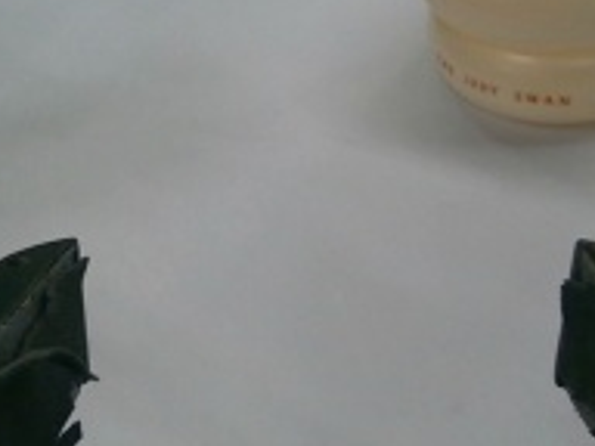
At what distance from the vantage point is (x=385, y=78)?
0.939 ft

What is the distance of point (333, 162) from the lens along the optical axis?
268mm

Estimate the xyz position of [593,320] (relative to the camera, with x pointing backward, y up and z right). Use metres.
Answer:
(-0.093, -0.013, 0.040)

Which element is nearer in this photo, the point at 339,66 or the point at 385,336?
the point at 385,336

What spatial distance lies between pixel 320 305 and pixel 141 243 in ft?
0.291

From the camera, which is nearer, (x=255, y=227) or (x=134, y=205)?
(x=255, y=227)

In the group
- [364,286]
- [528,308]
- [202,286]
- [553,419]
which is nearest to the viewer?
[553,419]

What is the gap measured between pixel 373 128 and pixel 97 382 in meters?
0.144

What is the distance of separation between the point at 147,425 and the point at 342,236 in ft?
0.312

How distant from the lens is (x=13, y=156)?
345 mm

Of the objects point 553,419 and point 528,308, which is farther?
point 528,308

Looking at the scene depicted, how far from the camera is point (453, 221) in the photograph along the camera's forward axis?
0.232 metres

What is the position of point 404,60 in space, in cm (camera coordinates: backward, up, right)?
(-28.9, 6.8, 4.4)

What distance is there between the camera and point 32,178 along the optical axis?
32.7 cm

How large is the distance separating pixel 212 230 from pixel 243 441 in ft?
0.295

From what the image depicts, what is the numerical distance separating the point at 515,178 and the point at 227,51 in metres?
0.165

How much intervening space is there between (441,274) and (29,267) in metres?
0.157

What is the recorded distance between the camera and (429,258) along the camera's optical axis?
22.7cm

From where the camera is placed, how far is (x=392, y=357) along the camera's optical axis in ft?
0.688

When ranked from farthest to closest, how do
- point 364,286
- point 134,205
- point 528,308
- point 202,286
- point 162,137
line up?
point 162,137
point 134,205
point 202,286
point 364,286
point 528,308

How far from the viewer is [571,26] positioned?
203mm

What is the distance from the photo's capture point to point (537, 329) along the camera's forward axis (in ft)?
0.657

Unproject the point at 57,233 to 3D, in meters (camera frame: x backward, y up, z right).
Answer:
(-0.297, -0.005, -0.108)
